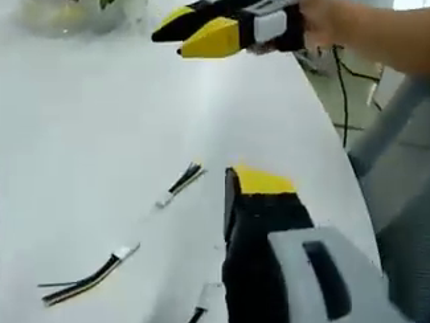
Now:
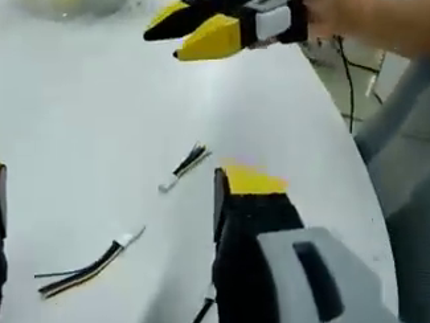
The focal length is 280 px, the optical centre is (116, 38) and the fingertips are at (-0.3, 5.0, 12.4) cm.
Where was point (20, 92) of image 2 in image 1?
[21, 109]
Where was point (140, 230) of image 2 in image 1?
[137, 244]
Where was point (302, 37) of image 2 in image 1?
[298, 46]
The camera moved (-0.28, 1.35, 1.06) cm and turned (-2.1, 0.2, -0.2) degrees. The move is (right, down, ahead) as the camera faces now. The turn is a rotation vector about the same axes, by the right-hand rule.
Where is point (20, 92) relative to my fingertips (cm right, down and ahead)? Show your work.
Same point in image 1: (21, 109)
Lens distortion: small
With the camera's turn undone = (21, 109) rotated by (2.1, -0.2, 0.2) degrees = (20, 98)
Shift in y = 98 − 92 = 6 px, too small to triangulate
Depth ≈ 34.8 cm
Right of the camera ≈ -12.6 cm
Down from the camera ≈ 7.0 cm
From the fingertips = (right, down, depth) − fingertips = (-12.6, 7.0, 34.8) − (-0.3, 5.0, 12.4) = (-12.3, 2.0, 22.4) cm
Between the fingers? no
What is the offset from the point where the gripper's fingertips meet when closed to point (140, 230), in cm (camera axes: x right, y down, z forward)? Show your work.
Same point in image 1: (137, 244)
Lens distortion: too large to triangulate
Depth ≈ 17.4 cm
Right of the camera ≈ 1.9 cm
Down from the camera ≈ 14.5 cm
From the fingertips = (right, down, depth) − fingertips = (1.9, 14.5, 17.4) − (-0.3, 5.0, 12.4) = (2.2, 9.5, 5.0) cm
Between the fingers? no
